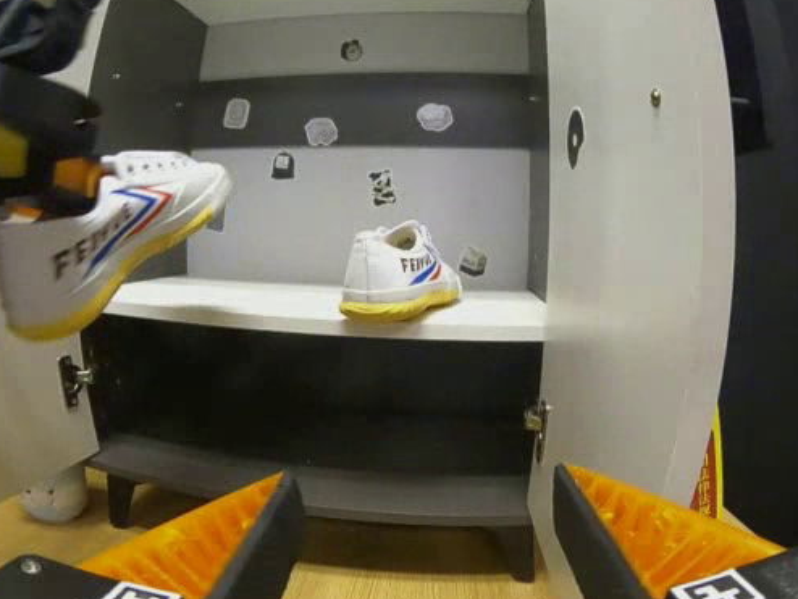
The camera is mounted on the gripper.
Please tell me the depth of the shoe @ (399, 280) as seen from the camera. Answer in a sentence.
It's 40.2 centimetres away.
Could you tell me whether the shoe @ (399, 280) would fit into a gap 6 centimetres wide?
No
